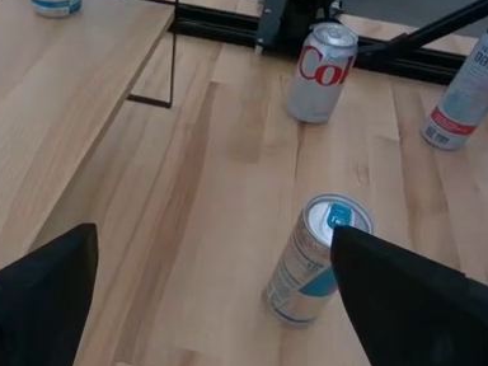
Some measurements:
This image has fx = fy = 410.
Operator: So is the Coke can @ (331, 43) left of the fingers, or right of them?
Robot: right
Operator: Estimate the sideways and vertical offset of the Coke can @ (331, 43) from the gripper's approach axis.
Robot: right by 159 millimeters and up by 38 millimeters
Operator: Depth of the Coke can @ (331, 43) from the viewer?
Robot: roughly 489 millimeters
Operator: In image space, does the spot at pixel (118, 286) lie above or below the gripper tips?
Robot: below
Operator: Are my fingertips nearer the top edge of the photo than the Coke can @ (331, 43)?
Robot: no
